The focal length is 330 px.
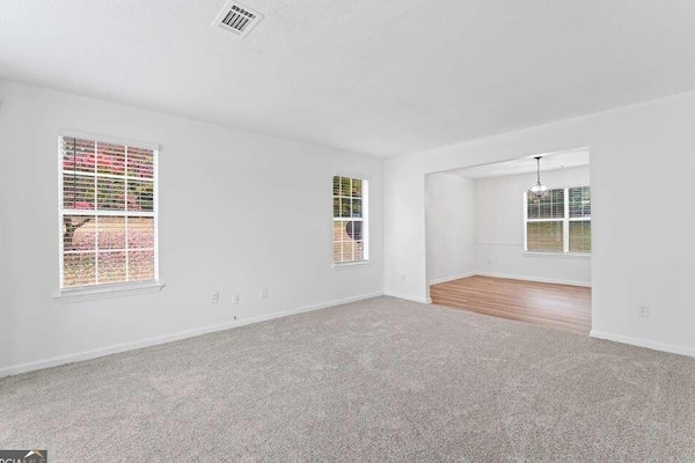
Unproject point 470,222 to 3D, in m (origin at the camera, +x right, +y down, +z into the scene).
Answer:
(3.24, -0.23, 8.75)

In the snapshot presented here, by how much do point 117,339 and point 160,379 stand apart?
0.99m

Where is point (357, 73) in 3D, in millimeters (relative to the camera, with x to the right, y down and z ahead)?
(81, -1312, 2733)

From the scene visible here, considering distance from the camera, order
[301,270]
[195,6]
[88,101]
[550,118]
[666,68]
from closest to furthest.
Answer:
1. [195,6]
2. [666,68]
3. [88,101]
4. [550,118]
5. [301,270]

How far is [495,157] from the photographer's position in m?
4.62

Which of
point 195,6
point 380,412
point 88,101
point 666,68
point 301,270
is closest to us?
point 195,6

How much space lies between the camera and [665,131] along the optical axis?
10.8ft

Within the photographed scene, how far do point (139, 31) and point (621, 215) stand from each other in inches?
183

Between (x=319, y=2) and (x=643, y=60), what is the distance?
8.31 ft

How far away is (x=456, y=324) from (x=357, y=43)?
3452 mm

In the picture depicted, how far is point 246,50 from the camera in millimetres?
2355

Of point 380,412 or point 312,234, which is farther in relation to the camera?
point 312,234

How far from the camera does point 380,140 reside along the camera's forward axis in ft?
15.7

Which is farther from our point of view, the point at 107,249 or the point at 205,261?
the point at 205,261

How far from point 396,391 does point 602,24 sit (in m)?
2.82

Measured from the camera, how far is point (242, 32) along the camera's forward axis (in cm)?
214

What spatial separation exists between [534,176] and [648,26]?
609cm

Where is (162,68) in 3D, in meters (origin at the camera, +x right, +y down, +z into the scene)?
(-1.48, -1.30, 2.61)

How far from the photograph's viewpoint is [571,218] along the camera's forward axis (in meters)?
7.32

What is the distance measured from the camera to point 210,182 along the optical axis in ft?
13.0

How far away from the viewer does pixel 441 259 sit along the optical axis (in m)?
7.89

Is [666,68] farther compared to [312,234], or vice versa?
[312,234]

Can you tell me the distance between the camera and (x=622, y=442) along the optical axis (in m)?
1.91
